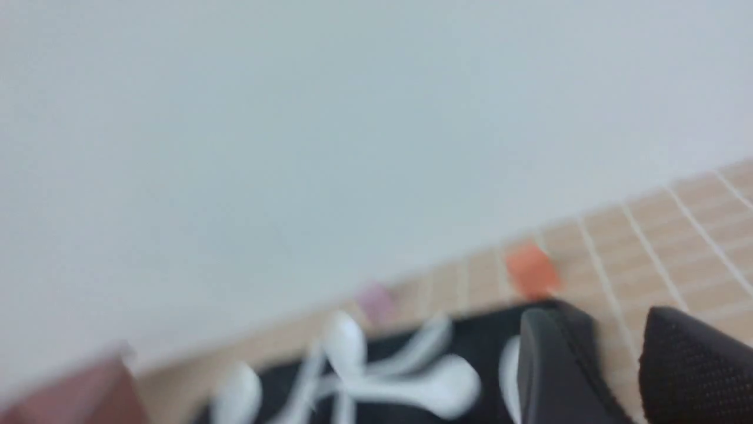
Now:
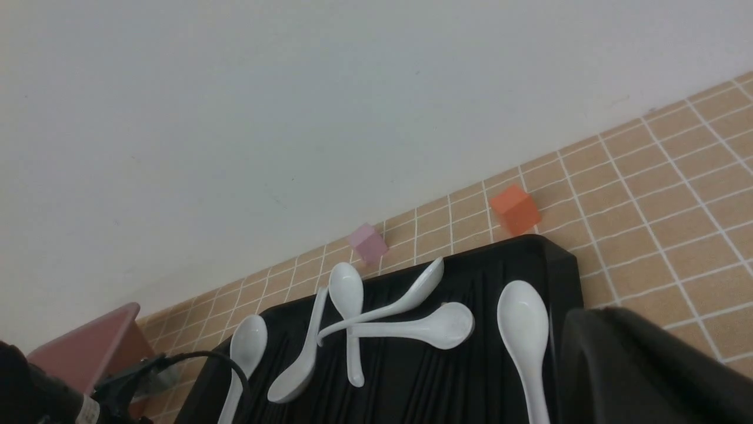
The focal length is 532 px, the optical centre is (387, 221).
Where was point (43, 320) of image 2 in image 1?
[42, 368]
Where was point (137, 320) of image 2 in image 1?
[135, 373]
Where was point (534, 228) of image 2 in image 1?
[550, 290]
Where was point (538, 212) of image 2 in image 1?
[555, 274]
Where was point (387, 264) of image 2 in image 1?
[394, 324]
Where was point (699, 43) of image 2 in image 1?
[727, 110]
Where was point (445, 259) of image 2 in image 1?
[454, 321]
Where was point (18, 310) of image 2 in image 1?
[19, 354]
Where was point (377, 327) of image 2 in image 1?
[374, 390]
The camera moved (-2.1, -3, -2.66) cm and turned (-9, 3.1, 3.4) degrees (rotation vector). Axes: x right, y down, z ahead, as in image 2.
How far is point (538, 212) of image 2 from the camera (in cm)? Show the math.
In image 1: (555, 274)
Lens distortion: small
Corrected for the turn = (555, 274) rotated by (9, -3.1, -3.4) degrees = (524, 181)
Shift in y = 181 − 212 = -31 px
Pixels from centre = 181 − 221 = -40 px
Depth = (focal length × move down − pixels from centre × move ahead) ÷ shift = (532 × (-3) − (-40) × (-2.66)) ÷ (-31) = (-1596 − 106.4) ÷ (-31) = -1702.4 ÷ (-31) = 54.9 cm
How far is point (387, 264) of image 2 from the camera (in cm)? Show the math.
In image 1: (394, 324)
Lens distortion: small
Corrected for the turn = (394, 324) rotated by (9, -3.1, -3.4) degrees = (369, 240)
Shift in y = 240 − 264 = -24 px
Pixels from centre = 240 − 221 = 19 px
Depth = (focal length × move down − pixels from centre × move ahead) ÷ shift = (532 × (-3) − 19 × (-2.66)) ÷ (-24) = (-1596 − (-50.54)) ÷ (-24) = -1545.46 ÷ (-24) = 64.4 cm
